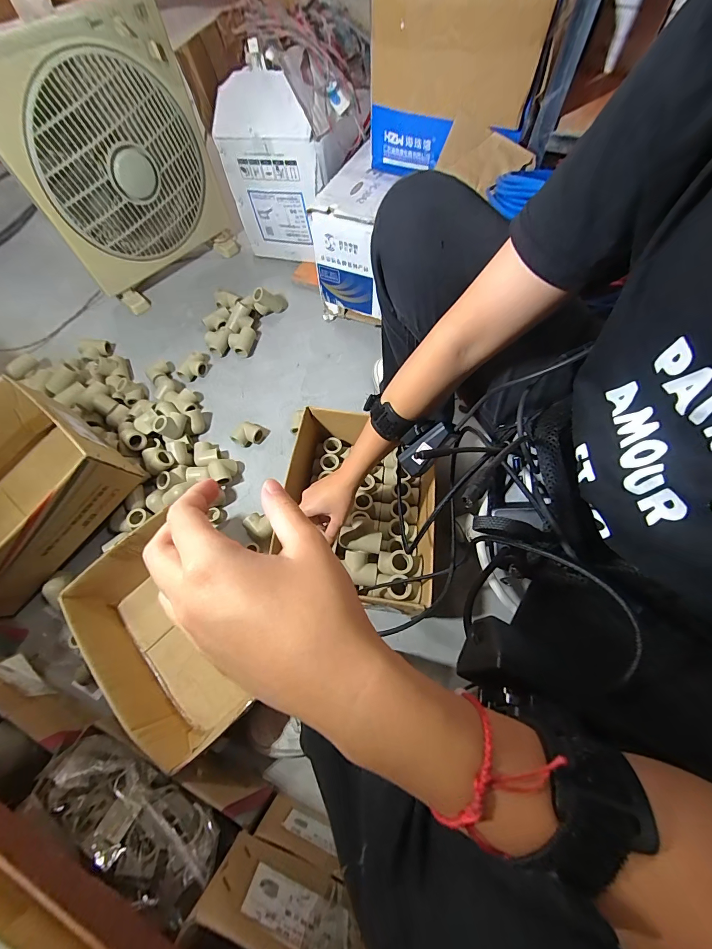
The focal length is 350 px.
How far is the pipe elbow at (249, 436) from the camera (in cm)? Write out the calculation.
Edge pixels: (231, 434), (268, 434)
Real size: about 7.4 cm
Size in the image = 268 - 231 = 37 px
Depth = focal length * real size / size in the image = 350 * 7.4 / 37 = 70.0 cm
